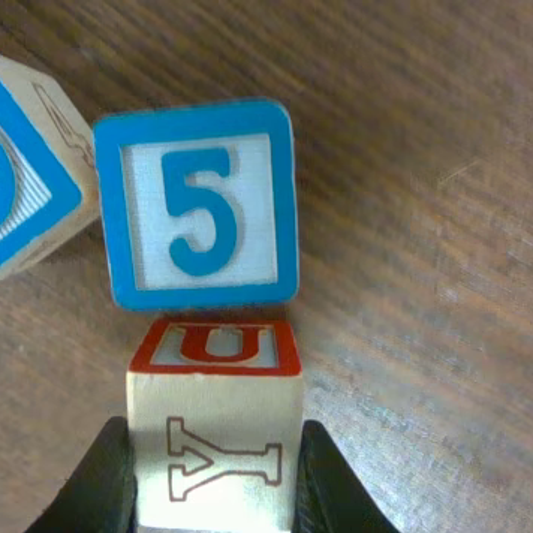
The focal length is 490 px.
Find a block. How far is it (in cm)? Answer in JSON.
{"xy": [213, 388], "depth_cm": 7.9}
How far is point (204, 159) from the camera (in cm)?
7.4
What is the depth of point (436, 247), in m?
0.11
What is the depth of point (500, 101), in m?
0.10
